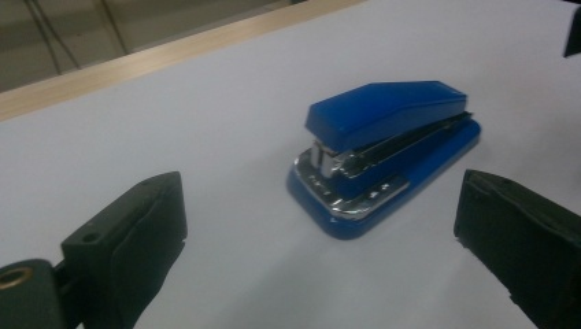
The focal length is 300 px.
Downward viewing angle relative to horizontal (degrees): 47
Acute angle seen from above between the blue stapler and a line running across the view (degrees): 37
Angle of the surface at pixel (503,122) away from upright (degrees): 90
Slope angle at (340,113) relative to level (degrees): 8
